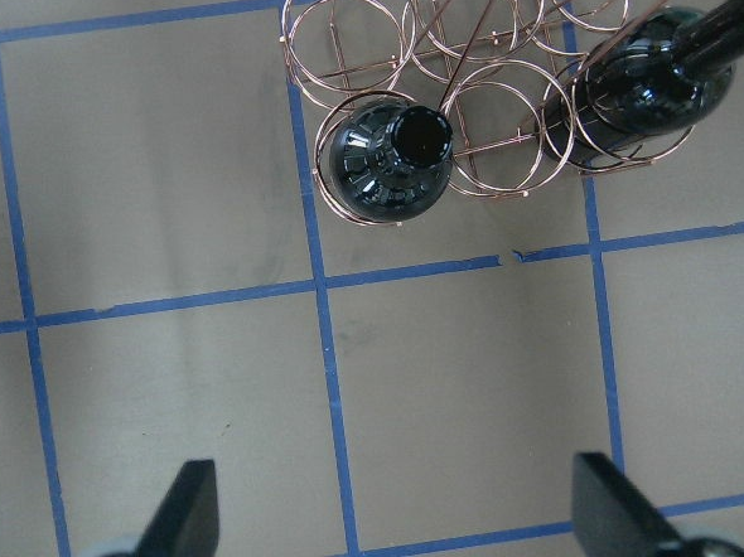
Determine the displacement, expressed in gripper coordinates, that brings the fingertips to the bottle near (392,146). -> 0.007 m to the right; 0.096 m up; 0.091 m forward.
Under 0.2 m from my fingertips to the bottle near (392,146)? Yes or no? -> Yes.
